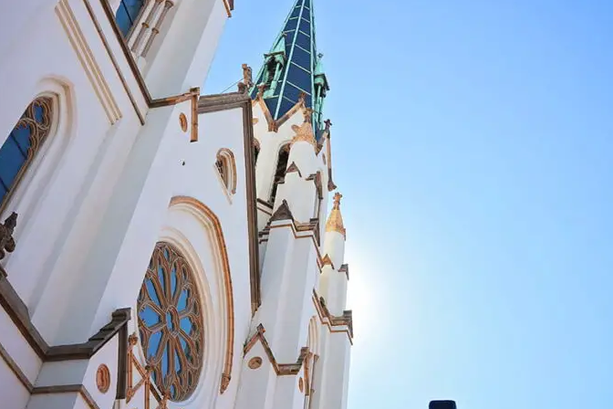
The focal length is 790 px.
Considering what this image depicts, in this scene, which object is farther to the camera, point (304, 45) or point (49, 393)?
point (304, 45)

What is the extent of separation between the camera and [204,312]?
1355 cm

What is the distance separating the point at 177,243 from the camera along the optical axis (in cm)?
1285

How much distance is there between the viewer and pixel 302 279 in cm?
1655

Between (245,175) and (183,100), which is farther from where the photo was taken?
(245,175)

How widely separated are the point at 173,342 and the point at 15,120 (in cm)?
501

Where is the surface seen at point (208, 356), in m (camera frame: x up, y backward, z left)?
(-2.57, -13.38, 1.66)

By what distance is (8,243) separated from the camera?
311 inches

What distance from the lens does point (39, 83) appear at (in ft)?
30.6

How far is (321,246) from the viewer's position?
855 inches

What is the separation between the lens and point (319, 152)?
22632 mm

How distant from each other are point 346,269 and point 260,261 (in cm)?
526

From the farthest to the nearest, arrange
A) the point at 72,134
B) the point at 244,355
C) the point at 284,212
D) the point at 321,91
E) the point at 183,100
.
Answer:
the point at 321,91
the point at 284,212
the point at 244,355
the point at 183,100
the point at 72,134

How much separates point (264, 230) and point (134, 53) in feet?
22.0

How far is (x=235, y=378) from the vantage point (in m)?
14.0

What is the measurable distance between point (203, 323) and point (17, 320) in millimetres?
5546

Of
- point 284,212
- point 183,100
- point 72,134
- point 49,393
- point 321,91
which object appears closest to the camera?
point 49,393

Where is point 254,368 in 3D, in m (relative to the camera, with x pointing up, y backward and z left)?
(-2.94, -14.18, 0.94)

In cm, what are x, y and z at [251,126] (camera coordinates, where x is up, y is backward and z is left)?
(153, -1561, 109)

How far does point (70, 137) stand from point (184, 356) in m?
4.32

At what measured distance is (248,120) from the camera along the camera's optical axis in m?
15.5

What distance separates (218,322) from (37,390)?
5.75 metres

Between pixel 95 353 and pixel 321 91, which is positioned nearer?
pixel 95 353
